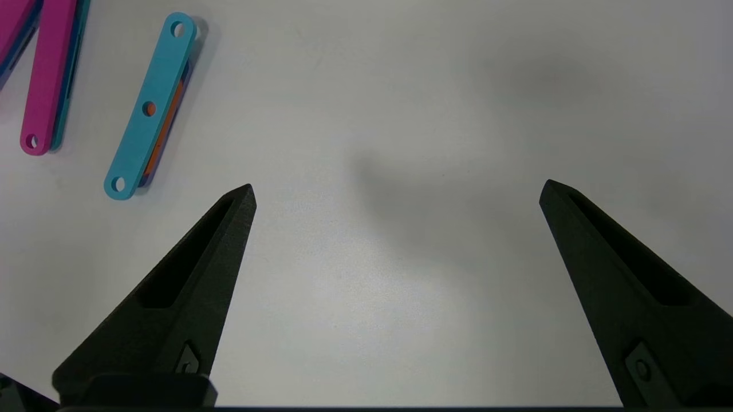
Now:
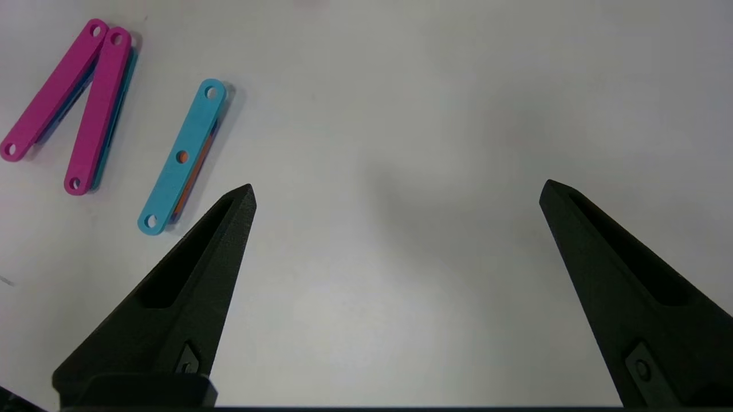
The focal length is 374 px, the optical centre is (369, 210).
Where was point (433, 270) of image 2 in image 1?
[442, 238]
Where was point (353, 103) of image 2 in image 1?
[348, 40]
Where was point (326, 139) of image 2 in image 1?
[316, 85]
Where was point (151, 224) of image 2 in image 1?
[119, 187]
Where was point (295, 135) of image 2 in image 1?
[280, 80]
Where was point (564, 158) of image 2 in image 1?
[604, 102]
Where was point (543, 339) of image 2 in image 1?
[570, 317]
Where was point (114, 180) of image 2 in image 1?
[77, 138]
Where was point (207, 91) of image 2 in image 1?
[174, 28]
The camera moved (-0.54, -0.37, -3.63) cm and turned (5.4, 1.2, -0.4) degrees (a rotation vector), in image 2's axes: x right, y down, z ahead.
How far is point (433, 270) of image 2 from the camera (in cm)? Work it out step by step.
In image 1: (442, 238)
Lens distortion: small
Corrected for the turn = (442, 238) rotated by (-5.4, -1.2, 0.4) degrees = (434, 274)
Shift in y = 274 - 270 = 4 px, too small to triangulate
Depth ~ 24.1 cm
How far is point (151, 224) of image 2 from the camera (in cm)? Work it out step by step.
In image 1: (119, 187)
Lens distortion: small
Corrected for the turn = (119, 187) rotated by (-5.4, -1.2, 0.4) degrees = (108, 220)
Shift in x = 108 - 151 = -43 px
Pixels from centre = 108 - 369 = -261 px
Depth = (focal length * move right - pixels from centre * move ahead) / shift = (374 * (-0.54) - (-261) * (-3.63)) / (-43) = (-201.96 - 947.43) / (-43) = -1149.39 / (-43) = 26.7 cm
